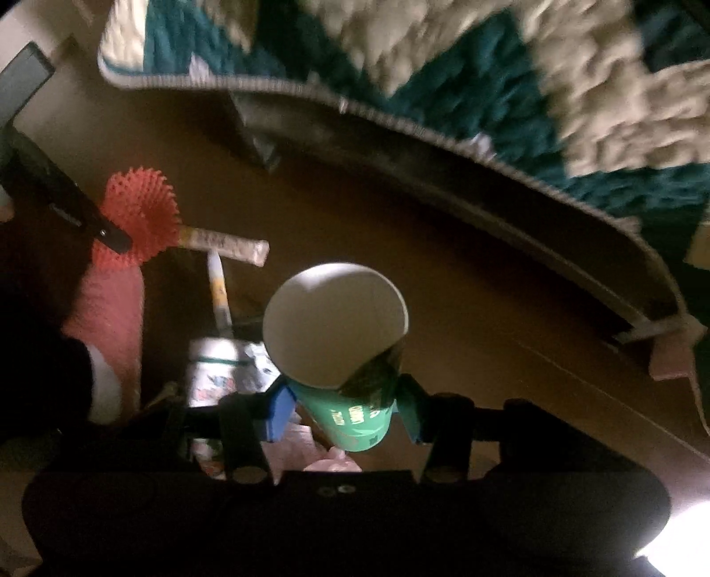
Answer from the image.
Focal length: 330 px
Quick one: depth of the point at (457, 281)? About 39.4 cm.
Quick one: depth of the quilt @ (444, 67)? About 14.8 cm.
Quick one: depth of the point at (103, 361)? About 33.5 cm.
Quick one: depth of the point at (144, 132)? About 51.1 cm.
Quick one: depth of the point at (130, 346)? About 37.9 cm.
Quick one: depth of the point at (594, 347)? About 35.2 cm.
